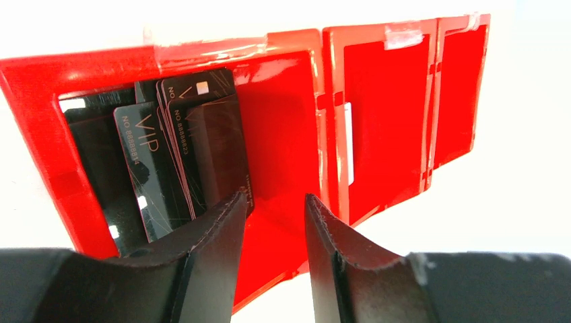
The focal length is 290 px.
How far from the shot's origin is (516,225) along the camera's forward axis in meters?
0.662

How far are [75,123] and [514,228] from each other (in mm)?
842

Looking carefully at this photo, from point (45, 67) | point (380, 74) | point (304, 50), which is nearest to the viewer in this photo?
point (45, 67)

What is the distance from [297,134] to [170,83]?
0.074m

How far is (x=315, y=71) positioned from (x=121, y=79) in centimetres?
8.3

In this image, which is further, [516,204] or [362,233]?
[516,204]

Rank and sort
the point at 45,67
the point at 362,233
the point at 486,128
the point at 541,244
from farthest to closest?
the point at 541,244 → the point at 486,128 → the point at 362,233 → the point at 45,67

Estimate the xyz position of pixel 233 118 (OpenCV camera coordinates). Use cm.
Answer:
(-3.1, -2.9, 18.3)

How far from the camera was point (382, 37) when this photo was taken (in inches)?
6.22

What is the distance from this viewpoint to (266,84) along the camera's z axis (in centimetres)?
16.8

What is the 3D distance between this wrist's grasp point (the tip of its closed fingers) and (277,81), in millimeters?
64

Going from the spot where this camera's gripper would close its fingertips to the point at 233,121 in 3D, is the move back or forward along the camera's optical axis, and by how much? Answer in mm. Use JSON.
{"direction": "forward", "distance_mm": 34}

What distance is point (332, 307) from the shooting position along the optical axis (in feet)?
0.210

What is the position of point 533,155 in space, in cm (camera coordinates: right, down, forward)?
(52.7, -2.0, 60.7)

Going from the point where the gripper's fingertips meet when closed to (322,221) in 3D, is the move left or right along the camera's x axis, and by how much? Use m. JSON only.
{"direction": "right", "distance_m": 0.019}

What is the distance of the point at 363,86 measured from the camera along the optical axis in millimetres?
268

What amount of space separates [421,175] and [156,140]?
224 mm

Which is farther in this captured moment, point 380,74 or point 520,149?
point 520,149

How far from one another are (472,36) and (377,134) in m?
0.135

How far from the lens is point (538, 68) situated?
0.565 metres

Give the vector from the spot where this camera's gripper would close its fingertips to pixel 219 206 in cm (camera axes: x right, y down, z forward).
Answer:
(-2.1, 0.0, -3.1)

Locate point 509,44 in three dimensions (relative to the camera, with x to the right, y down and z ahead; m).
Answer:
(0.439, -0.236, 0.560)

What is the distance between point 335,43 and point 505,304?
0.129 metres

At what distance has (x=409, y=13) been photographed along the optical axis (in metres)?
0.311

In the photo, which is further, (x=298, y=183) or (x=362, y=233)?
(x=362, y=233)

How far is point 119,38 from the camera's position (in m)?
0.148

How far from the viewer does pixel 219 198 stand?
18.6cm
